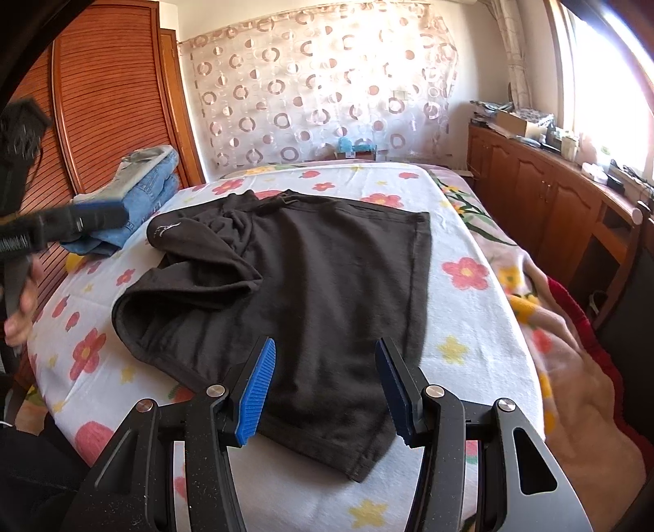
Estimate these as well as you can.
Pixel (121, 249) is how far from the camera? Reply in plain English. Pixel (121, 249) has a depth from the camera of 328 mm.
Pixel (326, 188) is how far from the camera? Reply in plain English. Pixel (326, 188) has a depth from the camera of 379 mm.
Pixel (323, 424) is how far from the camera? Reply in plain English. Pixel (323, 424) has a depth from the camera of 124 mm.
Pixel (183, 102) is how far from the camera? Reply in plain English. Pixel (183, 102) has a depth from the camera of 1543 mm.
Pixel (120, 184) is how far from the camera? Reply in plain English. Pixel (120, 184) has a depth from the camera of 305 mm.
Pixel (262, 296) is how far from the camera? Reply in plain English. Pixel (262, 296) has a depth from the camera of 204 mm.
